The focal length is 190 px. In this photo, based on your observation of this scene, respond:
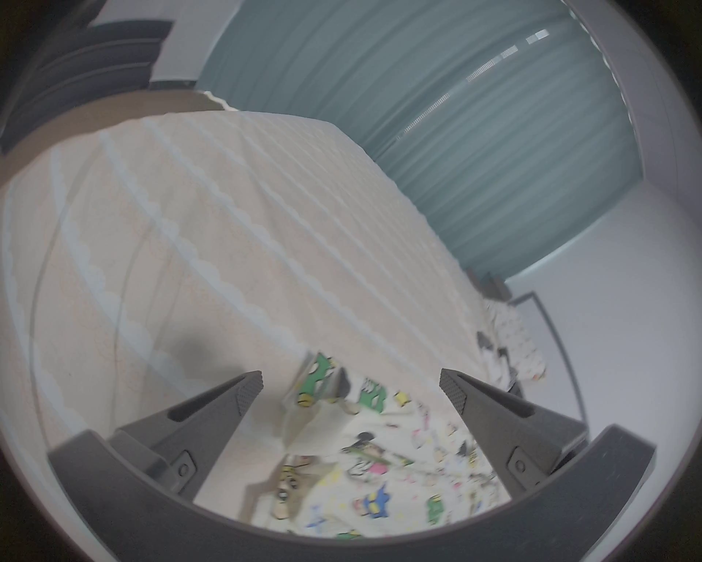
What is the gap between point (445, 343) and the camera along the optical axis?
16.46 inches

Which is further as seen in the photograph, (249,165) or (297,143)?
(297,143)

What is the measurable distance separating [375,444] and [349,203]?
0.435 m

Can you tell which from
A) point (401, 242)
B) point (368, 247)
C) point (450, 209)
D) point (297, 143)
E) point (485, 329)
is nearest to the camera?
point (368, 247)

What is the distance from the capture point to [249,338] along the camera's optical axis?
14.1 centimetres

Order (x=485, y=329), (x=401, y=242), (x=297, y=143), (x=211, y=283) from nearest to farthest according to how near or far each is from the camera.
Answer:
(x=211, y=283) < (x=297, y=143) < (x=401, y=242) < (x=485, y=329)

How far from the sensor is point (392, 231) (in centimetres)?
53.1

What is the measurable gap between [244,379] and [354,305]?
0.607ft

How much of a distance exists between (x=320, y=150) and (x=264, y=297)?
0.513 metres

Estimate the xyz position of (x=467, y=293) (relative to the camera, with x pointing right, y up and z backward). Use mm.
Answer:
(642, -70, -934)

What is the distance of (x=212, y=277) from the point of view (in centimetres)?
14.1

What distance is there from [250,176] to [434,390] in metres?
0.455

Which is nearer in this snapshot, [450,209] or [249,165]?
[249,165]

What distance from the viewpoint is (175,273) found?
4.67 inches

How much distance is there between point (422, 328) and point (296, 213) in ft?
1.036

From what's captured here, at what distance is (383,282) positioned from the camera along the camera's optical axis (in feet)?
1.119

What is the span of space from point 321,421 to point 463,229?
5.535 ft

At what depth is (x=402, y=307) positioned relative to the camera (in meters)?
0.344

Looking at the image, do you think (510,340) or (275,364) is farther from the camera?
(510,340)

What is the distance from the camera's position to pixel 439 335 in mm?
409

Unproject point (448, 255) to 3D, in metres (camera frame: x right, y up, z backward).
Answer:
(0.607, 0.152, -1.075)

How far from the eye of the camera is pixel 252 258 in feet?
0.591

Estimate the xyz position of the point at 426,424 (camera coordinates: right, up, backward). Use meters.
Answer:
(0.103, -0.192, -0.206)
